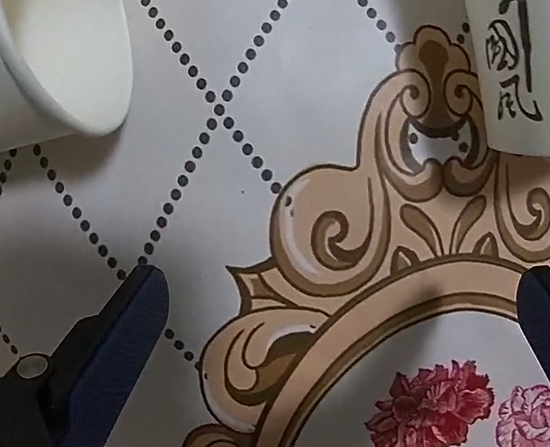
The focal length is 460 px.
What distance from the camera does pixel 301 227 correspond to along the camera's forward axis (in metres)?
0.14

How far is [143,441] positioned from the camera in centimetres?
15.2

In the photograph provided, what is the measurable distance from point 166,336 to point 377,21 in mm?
124

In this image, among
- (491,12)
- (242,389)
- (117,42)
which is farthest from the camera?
(242,389)

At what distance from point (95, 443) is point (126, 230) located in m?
0.07

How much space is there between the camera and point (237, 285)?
5.68 inches

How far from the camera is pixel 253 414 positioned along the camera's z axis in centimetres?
15.2

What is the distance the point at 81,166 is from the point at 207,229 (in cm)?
4.6

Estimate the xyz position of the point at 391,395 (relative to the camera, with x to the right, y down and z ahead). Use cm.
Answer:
(3.9, 6.3, 15.3)

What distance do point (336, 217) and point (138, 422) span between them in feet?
0.34

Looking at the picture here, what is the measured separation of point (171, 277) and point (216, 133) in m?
0.05

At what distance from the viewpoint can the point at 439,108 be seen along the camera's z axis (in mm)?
138

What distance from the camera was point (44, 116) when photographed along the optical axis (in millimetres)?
86

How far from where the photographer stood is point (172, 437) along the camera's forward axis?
15.2cm

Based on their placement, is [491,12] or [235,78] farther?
[235,78]

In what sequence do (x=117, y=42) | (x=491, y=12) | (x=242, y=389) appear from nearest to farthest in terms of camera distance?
(x=491, y=12)
(x=117, y=42)
(x=242, y=389)

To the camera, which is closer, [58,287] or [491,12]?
[491,12]

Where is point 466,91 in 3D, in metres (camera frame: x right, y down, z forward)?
(0.064, -0.043, 0.138)

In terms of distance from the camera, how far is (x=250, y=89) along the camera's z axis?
135mm

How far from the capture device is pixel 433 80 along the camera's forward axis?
137 millimetres

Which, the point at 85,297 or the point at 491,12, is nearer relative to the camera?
the point at 491,12

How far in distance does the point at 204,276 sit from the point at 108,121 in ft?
0.18

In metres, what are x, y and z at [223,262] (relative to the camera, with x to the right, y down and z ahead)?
(-0.016, 0.012, 0.143)
